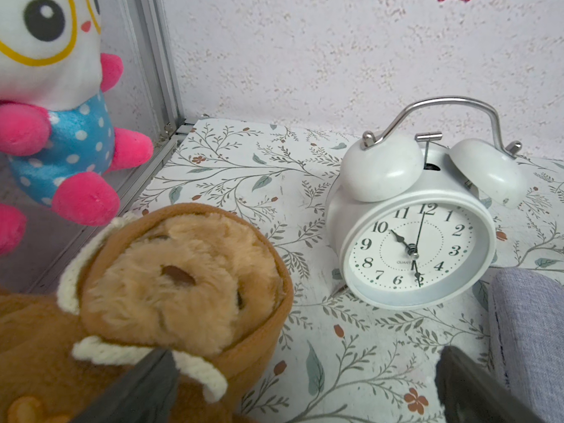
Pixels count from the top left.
Which border of the frame, right or left, lies furthest from the white alarm clock? Left.
Where, right or left, would the white alarm clock be in a top-bottom flipped copy of the picture? Right.
Would shifting the gripper slightly leftward, as seen by the camera, bring it nearer to the brown bear plush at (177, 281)? Yes.
